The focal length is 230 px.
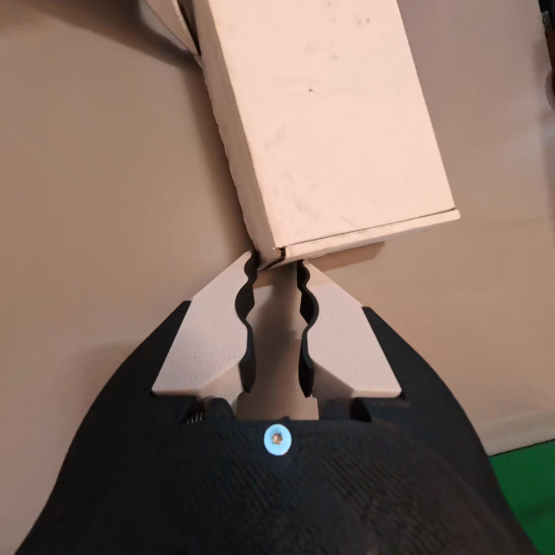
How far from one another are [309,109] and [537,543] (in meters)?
0.247

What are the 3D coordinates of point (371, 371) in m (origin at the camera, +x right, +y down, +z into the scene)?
(0.027, 0.027, 0.068)

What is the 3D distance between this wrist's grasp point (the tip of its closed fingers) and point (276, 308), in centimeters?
3.5

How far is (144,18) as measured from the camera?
0.146m

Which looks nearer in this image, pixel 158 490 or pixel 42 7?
pixel 158 490

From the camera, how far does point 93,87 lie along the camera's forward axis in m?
0.137

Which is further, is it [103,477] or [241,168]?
[241,168]

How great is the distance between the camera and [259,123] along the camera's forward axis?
0.353 feet

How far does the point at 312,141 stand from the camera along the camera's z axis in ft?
0.369

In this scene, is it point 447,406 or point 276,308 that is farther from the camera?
point 276,308

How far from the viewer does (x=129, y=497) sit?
0.042 m

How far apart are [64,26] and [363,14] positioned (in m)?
0.169

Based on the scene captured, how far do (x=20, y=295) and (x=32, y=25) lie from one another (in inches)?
5.95

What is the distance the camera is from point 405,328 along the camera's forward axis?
18.2cm

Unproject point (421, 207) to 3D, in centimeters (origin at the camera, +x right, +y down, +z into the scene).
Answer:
(7.6, -3.7, 12.3)

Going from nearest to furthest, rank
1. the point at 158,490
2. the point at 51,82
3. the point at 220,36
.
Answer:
the point at 158,490, the point at 220,36, the point at 51,82

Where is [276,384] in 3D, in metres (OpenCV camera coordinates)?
(-0.001, 0.070, 0.153)

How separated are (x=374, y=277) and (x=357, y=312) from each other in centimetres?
10.0

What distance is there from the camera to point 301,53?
0.114 metres

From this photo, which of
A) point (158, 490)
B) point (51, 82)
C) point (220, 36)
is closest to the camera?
point (158, 490)

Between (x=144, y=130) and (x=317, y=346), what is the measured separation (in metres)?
0.161

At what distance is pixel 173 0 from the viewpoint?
123 millimetres

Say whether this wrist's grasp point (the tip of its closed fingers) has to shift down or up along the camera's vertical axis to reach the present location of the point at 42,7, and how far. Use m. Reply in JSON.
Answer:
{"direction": "up", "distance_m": 0.139}

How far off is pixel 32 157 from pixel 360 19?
0.190 m

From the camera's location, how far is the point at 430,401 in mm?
61

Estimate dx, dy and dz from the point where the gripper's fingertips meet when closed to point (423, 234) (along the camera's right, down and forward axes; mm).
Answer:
(121, -21, 40)

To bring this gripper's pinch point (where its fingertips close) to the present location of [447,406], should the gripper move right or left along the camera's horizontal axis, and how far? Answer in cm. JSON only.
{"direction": "right", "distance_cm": 4.4}
